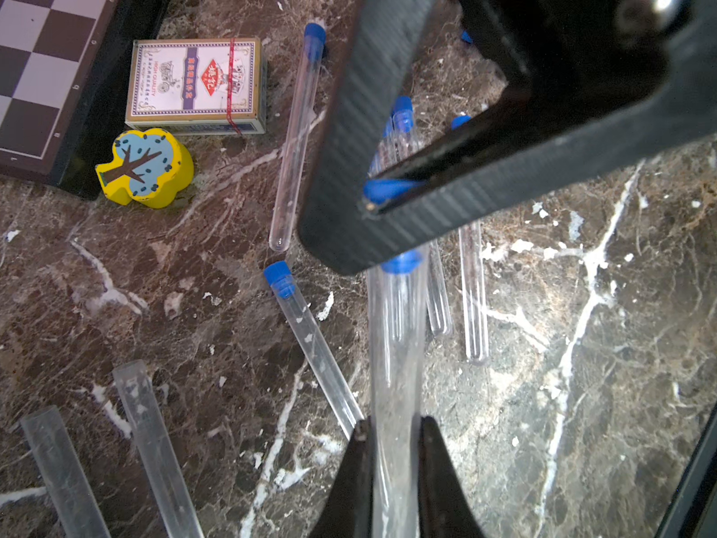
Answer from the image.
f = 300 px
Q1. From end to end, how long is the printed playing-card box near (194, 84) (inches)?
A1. Approximately 3.6 in

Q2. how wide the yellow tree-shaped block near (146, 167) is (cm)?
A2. Approximately 5.7 cm

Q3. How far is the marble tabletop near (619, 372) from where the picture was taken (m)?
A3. Approximately 0.203 m

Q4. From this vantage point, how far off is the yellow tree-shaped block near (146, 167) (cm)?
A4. Approximately 20.2 cm

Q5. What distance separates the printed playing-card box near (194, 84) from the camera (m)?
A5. Approximately 0.208 m

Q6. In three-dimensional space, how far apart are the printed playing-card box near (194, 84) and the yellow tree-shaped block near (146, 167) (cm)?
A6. Approximately 6.2 cm

